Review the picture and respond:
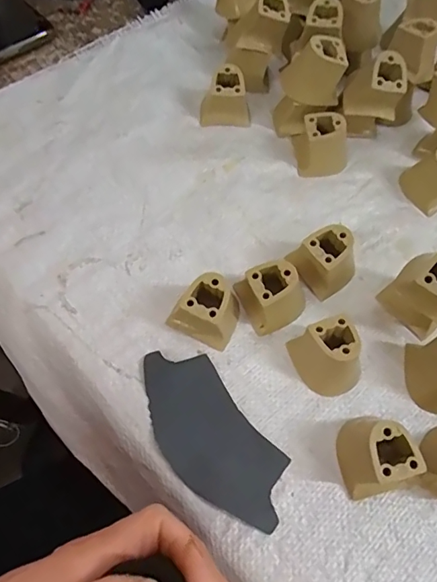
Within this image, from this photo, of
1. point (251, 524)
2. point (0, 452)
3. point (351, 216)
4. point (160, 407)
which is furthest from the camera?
point (0, 452)

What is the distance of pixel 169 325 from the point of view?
0.314m

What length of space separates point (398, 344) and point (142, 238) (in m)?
0.201

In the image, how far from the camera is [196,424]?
288mm

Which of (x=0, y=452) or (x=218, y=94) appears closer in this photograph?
(x=218, y=94)

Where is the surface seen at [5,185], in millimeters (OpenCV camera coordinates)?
(-167, -83, 358)

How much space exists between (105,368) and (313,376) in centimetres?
13.5

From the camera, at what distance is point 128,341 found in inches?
12.07

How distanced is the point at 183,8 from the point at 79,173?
235mm

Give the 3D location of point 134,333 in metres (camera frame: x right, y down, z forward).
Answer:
(-0.058, 0.029, 0.310)

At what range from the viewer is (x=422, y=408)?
29.8 centimetres

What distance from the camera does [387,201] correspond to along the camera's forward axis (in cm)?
37.4

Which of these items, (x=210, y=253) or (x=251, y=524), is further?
(x=210, y=253)

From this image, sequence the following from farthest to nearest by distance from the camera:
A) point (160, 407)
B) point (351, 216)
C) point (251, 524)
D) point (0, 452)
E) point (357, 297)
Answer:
point (0, 452) > point (351, 216) > point (357, 297) > point (160, 407) > point (251, 524)

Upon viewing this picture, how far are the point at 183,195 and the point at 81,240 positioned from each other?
0.087m

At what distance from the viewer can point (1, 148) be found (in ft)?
1.221

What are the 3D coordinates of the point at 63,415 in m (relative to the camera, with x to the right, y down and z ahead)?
(-0.110, 0.089, 0.324)

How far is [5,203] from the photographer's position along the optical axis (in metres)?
0.351

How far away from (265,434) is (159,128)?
0.270 m

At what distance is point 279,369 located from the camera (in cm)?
30.7

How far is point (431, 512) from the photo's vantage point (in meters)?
0.272

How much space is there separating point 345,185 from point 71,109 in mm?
246

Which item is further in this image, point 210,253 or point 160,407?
point 210,253
